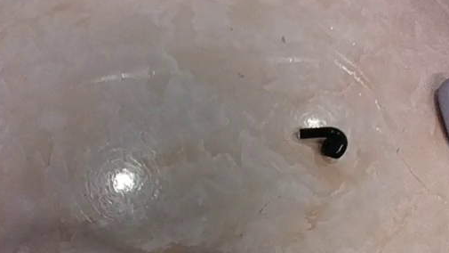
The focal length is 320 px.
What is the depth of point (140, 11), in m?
0.196
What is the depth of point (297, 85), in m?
0.200
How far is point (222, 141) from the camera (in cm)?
18.1
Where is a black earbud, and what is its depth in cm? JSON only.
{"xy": [334, 146], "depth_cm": 18.2}
